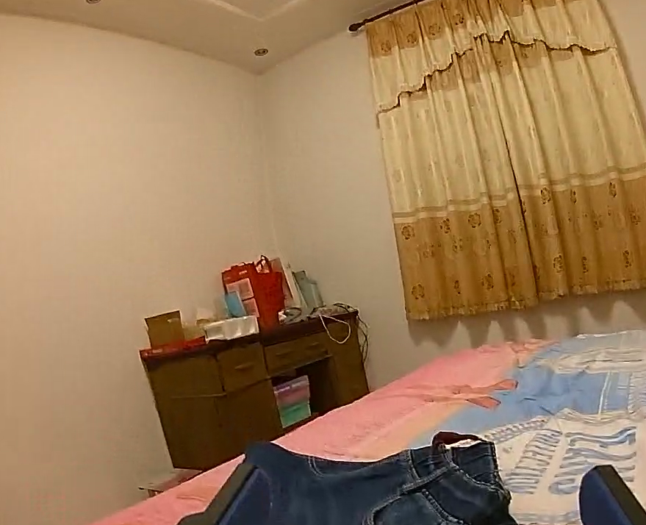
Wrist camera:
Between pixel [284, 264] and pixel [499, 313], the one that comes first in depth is pixel [499, 313].
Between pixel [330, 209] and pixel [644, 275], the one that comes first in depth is pixel [644, 275].
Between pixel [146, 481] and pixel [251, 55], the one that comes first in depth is pixel [146, 481].
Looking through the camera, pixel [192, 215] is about 2.65 meters away.
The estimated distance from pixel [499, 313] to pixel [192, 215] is 1.85 meters.
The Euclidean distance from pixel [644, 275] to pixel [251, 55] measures 2.94 meters.
